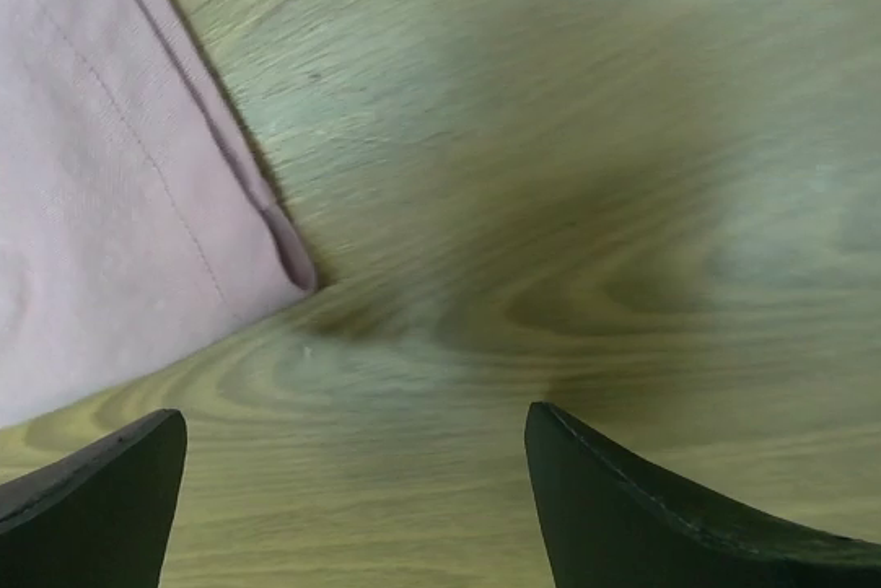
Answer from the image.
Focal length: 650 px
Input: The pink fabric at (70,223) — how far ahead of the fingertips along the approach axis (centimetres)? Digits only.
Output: 5.7
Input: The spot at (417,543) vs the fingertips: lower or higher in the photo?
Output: lower
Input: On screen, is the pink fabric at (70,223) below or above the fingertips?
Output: above
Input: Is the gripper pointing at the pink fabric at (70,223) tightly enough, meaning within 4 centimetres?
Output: no
